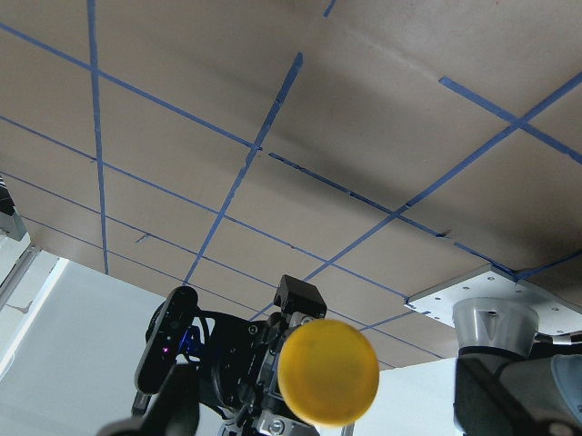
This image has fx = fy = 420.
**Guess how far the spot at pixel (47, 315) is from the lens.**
The depth of the spot at pixel (47, 315) is 167.9 centimeters.

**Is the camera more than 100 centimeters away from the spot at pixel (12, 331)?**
Yes

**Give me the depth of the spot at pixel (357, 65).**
Relative to the camera, the spot at pixel (357, 65) sits at a depth of 45.2 centimeters.

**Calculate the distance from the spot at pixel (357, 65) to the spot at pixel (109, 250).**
The spot at pixel (357, 65) and the spot at pixel (109, 250) sit about 94.7 centimeters from each other.

